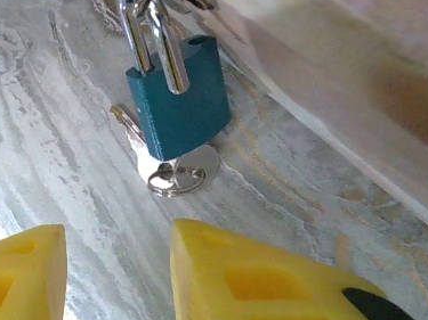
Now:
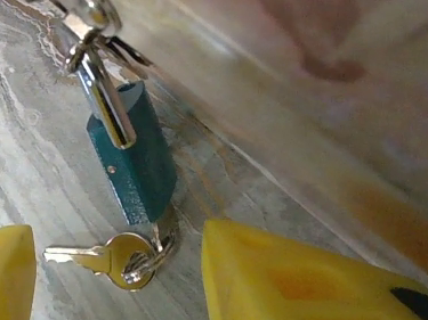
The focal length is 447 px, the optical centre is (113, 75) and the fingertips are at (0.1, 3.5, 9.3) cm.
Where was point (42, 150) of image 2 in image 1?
[92, 95]
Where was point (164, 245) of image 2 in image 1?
[196, 177]
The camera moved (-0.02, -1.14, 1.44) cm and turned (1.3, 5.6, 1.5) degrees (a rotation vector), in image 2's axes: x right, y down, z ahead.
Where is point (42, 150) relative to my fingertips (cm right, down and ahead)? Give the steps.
Same point in image 1: (92, 95)
Lens distortion: small
Without the rotation = (92, 95) rotated by (-1.3, -5.6, -1.5) degrees = (48, 107)
Disparity in y = 107 - 150 = -43 px
Pixels from centre = 107 - 75 = 32 px
Depth = (focal length * move down - pixels from centre * move ahead) / disparity = (447 * (-1.14) - 32 * 1.44) / (-43) = (-509.58 - 46.08) / (-43) = -555.66 / (-43) = 12.9 cm
Right of the camera = (x - centre x) * depth / focal length = (42 - 113) * 12.9 / 447 = -2.0 cm
Down from the camera = (y - centre y) * depth / focal length = (150 - 75) * 12.9 / 447 = 2.2 cm
From the fingertips = (right, down, depth) - fingertips = (-2.0, 2.2, 12.9) - (0.1, 3.5, 9.3) = (-2.1, -1.3, 3.6) cm
Would closing now pinch that exact spot? no
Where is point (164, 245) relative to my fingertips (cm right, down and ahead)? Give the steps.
Same point in image 1: (196, 177)
Lens distortion: small
Without the rotation = (196, 177) rotated by (-1.3, -5.6, -1.5) degrees = (155, 185)
Disparity in y = 185 - 245 = -60 px
Pixels from centre = 185 - 75 = 110 px
Depth = (focal length * move down - pixels from centre * move ahead) / disparity = (447 * (-1.14) - 110 * 1.44) / (-60) = (-509.58 - 158.4) / (-60) = -667.98 / (-60) = 11.1 cm
Right of the camera = (x - centre x) * depth / focal length = (164 - 113) * 11.1 / 447 = 1.3 cm
Down from the camera = (y - centre y) * depth / focal length = (245 - 75) * 11.1 / 447 = 4.2 cm
From the fingertips = (right, down, depth) - fingertips = (1.3, 4.2, 11.1) - (0.1, 3.5, 9.3) = (1.2, 0.7, 1.8) cm
Would closing now pinch that exact spot? maybe
